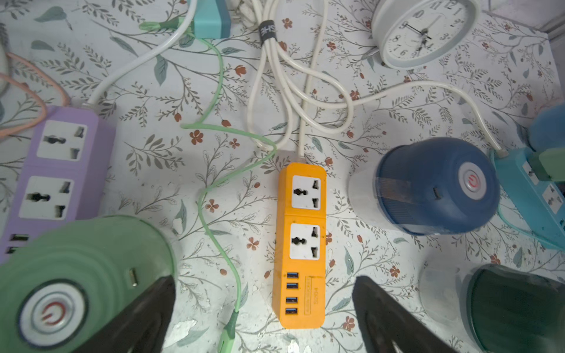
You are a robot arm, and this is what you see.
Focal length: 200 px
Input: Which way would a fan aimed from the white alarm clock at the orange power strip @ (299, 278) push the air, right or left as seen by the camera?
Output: left
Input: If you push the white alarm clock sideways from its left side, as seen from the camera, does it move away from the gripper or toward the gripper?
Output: away from the gripper
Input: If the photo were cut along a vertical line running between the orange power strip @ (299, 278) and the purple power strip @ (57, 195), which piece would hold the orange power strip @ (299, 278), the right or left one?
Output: right
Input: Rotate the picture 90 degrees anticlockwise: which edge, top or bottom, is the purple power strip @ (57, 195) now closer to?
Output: bottom
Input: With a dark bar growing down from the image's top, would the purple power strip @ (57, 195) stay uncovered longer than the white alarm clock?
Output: yes
